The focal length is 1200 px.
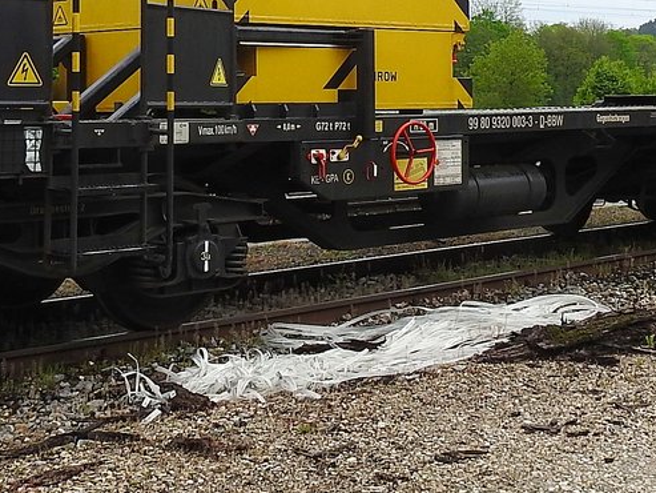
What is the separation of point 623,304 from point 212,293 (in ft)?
10.3

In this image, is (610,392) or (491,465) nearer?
(491,465)

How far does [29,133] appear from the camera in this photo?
6.01m

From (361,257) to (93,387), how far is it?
4.81 metres

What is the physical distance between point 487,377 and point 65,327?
8.75 ft

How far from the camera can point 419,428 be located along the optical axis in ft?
18.7

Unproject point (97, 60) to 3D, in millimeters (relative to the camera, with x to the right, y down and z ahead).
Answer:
(-1447, -1167, 7423)

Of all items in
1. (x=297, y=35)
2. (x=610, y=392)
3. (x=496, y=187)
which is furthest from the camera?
(x=496, y=187)

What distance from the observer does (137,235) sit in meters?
6.75

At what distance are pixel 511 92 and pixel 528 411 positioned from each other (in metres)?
42.2

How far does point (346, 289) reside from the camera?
921 centimetres

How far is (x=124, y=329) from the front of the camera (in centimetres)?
749

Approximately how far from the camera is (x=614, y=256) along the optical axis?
10.8m

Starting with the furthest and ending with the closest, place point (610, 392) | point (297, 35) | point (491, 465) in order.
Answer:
point (297, 35) → point (610, 392) → point (491, 465)

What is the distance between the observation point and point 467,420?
5870 mm

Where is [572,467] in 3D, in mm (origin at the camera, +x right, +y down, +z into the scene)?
(1013, 913, 5227)

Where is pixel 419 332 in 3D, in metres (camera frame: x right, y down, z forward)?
(0.56, 0.52, 7.58)

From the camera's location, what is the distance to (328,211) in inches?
326

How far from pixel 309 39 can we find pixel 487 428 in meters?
3.13

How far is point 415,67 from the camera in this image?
8.62 meters

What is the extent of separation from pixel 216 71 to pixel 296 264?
371 cm

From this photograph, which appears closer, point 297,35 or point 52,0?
point 52,0
